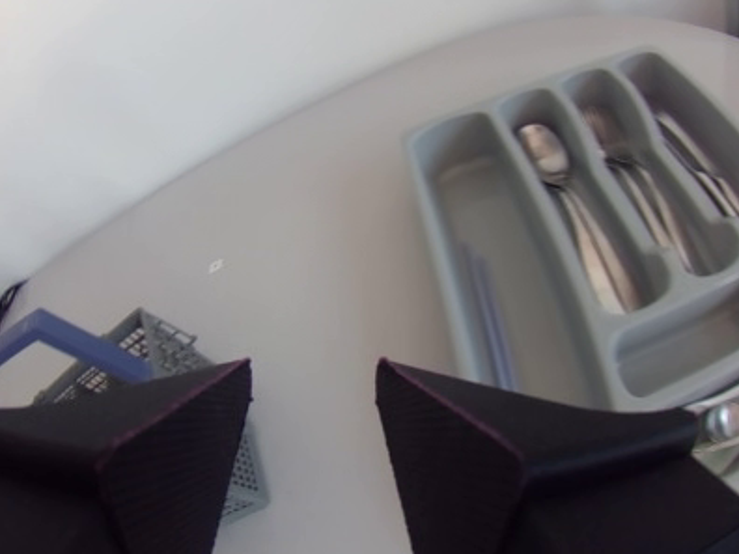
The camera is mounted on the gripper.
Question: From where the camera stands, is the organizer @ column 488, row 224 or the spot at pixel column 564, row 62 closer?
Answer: the organizer @ column 488, row 224

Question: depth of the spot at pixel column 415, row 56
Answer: roughly 57.3 centimetres

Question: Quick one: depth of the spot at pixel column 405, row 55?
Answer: roughly 58.0 centimetres

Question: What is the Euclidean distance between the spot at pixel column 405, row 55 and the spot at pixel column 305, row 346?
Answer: roughly 46.5 centimetres

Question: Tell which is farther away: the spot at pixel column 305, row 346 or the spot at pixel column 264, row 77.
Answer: the spot at pixel column 264, row 77

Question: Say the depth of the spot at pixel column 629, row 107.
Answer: roughly 29.8 centimetres

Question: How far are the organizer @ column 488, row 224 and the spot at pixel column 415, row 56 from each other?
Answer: roughly 36.1 centimetres

